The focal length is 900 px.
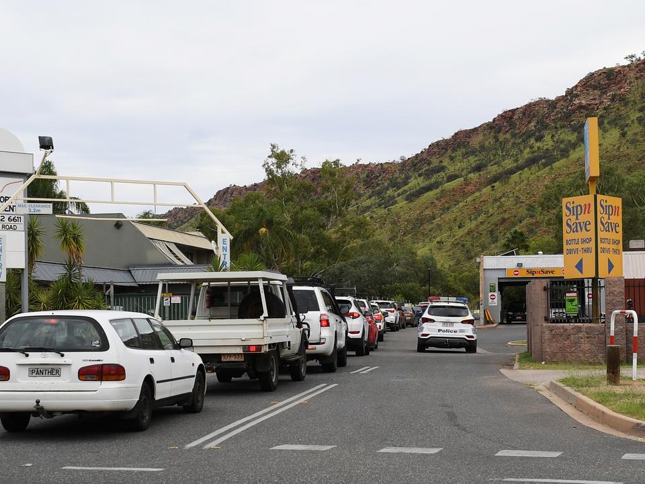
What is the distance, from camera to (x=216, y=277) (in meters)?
16.3

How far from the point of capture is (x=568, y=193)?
69188mm

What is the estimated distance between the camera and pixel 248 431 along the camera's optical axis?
11.0 m

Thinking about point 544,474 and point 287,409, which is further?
point 287,409

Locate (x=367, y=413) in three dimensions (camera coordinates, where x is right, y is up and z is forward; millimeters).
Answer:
(647, -2476, 12977)

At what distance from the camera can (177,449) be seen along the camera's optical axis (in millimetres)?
9672

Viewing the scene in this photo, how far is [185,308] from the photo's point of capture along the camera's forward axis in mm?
17844

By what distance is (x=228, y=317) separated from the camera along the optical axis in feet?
57.3

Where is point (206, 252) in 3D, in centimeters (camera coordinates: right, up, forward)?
(-921, -83, 7125)

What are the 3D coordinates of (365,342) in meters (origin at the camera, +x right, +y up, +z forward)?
(1.33, -3.08, 27.50)

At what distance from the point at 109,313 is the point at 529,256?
2122 inches

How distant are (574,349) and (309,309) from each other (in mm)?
6461

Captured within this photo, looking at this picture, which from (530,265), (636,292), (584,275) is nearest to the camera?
(584,275)

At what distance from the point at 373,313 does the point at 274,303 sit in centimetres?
1692

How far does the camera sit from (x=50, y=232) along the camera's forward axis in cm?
5288

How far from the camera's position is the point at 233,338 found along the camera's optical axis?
1499 cm

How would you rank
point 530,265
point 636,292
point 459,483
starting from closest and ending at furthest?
point 459,483 → point 636,292 → point 530,265

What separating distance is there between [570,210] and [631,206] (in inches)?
2102

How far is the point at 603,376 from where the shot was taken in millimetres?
17141

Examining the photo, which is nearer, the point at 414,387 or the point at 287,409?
the point at 287,409

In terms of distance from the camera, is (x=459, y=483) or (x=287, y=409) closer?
(x=459, y=483)

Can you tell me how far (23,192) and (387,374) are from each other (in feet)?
38.5

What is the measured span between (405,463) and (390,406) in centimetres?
496
